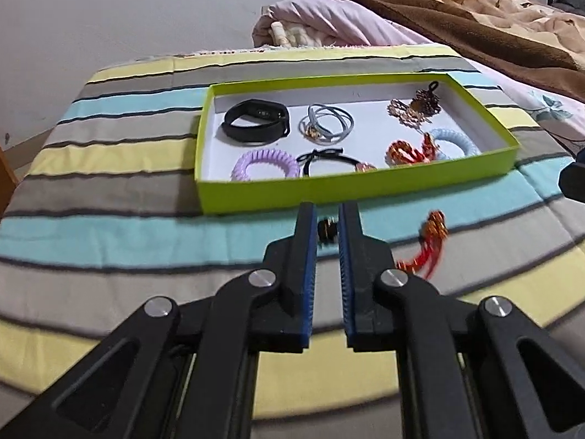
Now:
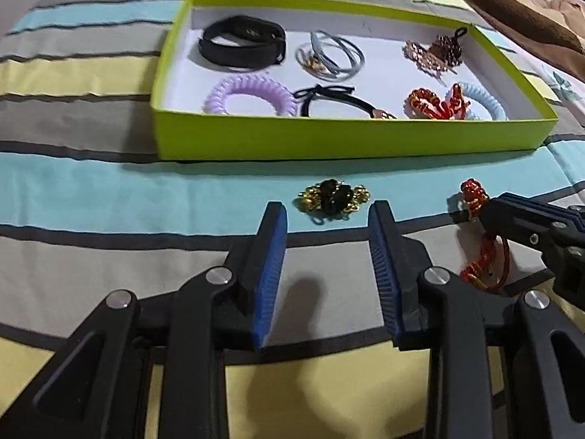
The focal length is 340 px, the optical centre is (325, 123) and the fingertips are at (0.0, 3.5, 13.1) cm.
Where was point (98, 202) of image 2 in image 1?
[161, 246]
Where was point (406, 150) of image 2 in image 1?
[386, 191]
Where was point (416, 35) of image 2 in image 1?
[399, 93]
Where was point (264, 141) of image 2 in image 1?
[277, 196]
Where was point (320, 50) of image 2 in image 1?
[316, 122]
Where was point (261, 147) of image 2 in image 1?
[275, 200]
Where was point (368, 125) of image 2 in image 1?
[355, 176]
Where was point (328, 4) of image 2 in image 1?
[322, 81]
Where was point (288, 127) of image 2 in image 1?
[294, 184]
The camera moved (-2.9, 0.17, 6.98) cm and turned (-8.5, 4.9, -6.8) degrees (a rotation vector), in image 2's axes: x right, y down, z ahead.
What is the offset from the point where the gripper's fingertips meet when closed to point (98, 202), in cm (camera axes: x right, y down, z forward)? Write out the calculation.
In image 1: (161, 246)
Lens distortion: too large to triangulate
Depth ≈ 13.6 cm
Right of the camera ≈ -11.1 cm
Down from the camera ≈ 3.9 cm
From the fingertips = (right, down, depth) − fingertips = (-11.1, 3.9, 13.6) − (0.0, 3.5, 13.1) = (-11.1, 0.4, 0.5) cm
Is that point where the fingertips would close? no
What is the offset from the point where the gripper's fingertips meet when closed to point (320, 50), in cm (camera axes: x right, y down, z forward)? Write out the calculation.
In image 1: (316, 122)
Lens distortion: small
Without the rotation = (316, 122) rotated by (8.5, -4.9, 6.8) degrees = (290, 68)
Disparity in x = 290 − 320 = -30 px
Pixels from centre = 290 − 325 = -35 px
Depth = (focal length × move right − pixels from centre × move ahead) ÷ disparity = (340 × (-2.9) − (-35) × 6.98) ÷ (-30) = (-986 − (-244.3)) ÷ (-30) = -741.7 ÷ (-30) = 24.7 cm
Right of the camera = (x − centre x) × depth ÷ focal length = (320 − 325) × 24.7 ÷ 340 = -0.4 cm
Down from the camera = (y − centre y) × depth ÷ focal length = (50 − 123) × 24.7 ÷ 340 = -5.3 cm
From the fingertips = (right, down, depth) − fingertips = (-0.4, -5.3, 24.7) − (0.0, 3.5, 13.1) = (-0.4, -8.8, 11.6) cm
Is that point where the fingertips would close? no
